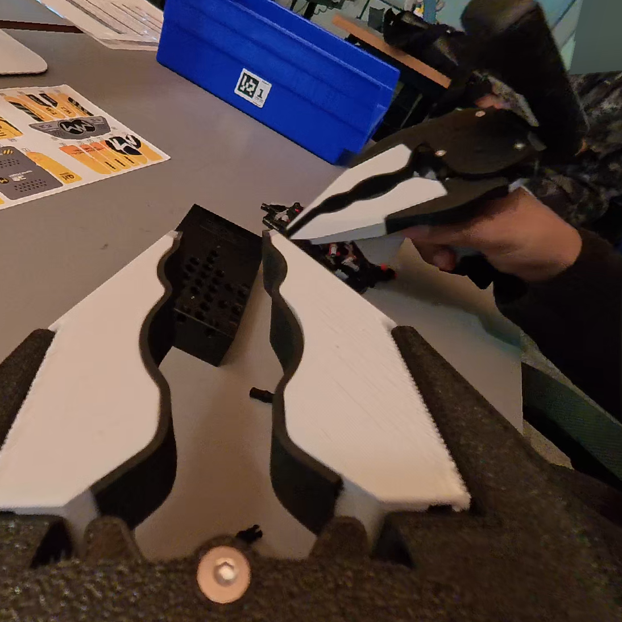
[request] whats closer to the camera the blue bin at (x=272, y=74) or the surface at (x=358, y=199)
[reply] surface at (x=358, y=199)
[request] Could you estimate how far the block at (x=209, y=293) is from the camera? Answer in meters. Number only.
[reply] 0.239
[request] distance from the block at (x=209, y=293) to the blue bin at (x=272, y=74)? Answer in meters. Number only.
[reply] 0.383
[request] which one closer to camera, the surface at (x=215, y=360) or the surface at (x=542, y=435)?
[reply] surface at (x=215, y=360)
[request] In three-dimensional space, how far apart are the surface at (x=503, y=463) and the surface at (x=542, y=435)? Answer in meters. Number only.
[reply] 0.463
